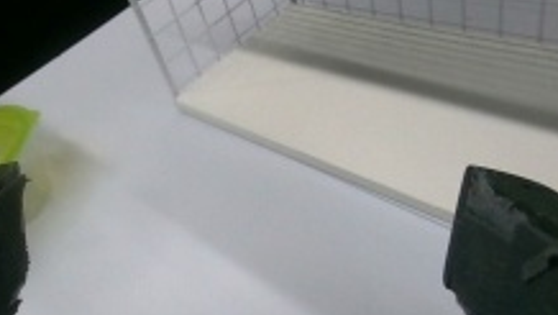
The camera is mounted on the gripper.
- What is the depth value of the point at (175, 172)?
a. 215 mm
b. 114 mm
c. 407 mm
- c. 407 mm
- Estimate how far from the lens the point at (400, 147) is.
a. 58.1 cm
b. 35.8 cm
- b. 35.8 cm
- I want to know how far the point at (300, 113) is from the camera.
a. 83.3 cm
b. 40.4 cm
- b. 40.4 cm
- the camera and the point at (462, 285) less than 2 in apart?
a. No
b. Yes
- a. No
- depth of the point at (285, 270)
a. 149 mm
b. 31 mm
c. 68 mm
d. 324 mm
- d. 324 mm
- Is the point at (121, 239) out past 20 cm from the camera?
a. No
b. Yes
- b. Yes
